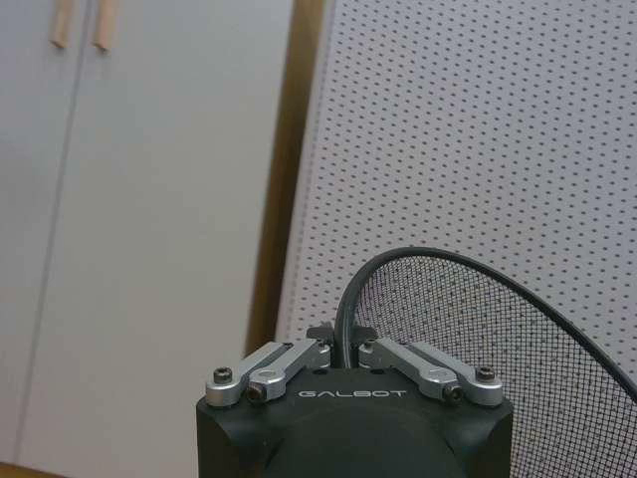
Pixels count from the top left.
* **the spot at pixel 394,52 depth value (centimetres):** 59.0
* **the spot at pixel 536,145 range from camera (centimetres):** 55.4
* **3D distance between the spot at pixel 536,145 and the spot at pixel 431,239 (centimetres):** 20.1
